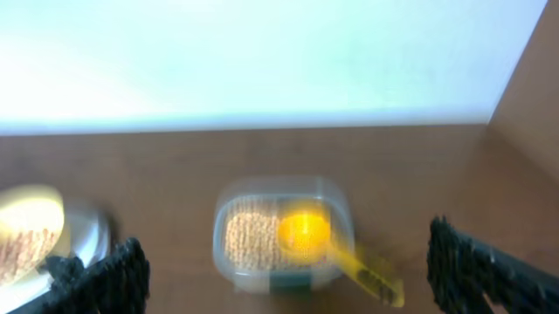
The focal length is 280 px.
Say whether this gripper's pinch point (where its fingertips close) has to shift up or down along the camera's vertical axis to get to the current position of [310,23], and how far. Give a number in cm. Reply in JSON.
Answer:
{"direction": "up", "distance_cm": 27.7}

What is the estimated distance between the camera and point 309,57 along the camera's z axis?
0.555 m

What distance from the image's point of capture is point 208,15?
0.496 m

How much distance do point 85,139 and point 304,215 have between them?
19.84 inches

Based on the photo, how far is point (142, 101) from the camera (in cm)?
58.9

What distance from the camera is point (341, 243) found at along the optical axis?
0.330 metres

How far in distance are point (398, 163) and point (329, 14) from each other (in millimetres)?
309

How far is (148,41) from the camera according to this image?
0.517 metres

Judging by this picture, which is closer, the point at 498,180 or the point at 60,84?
the point at 498,180

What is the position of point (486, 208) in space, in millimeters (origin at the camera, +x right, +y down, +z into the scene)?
(345, 88, 461)

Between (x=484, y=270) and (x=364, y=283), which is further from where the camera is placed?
(x=364, y=283)

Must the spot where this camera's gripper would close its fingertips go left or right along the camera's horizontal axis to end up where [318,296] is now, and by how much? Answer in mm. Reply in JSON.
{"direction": "right", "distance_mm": 51}

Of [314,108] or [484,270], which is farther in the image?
[314,108]

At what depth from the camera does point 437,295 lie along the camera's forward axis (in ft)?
0.269

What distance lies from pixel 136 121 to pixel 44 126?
200 mm

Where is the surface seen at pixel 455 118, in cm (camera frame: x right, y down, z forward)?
(42.3, -8.8, 66.6)

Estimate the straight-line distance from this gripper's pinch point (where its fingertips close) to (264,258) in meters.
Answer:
0.241

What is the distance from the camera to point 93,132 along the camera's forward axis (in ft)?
2.013

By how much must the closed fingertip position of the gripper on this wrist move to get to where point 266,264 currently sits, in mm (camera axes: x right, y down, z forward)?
(-11, 86, 219)

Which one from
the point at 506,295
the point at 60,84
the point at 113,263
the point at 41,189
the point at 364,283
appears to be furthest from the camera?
the point at 60,84

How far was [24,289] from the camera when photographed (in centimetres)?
28.7

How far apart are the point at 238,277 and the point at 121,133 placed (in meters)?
0.467

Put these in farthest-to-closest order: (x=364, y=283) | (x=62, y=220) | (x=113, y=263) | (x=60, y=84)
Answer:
1. (x=60, y=84)
2. (x=62, y=220)
3. (x=364, y=283)
4. (x=113, y=263)

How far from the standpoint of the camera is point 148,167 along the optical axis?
52.3cm

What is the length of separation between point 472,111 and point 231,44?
1.860 feet

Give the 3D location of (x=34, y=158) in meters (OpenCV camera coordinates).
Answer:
(-0.466, 0.006, 0.540)

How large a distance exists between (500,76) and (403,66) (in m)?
0.225
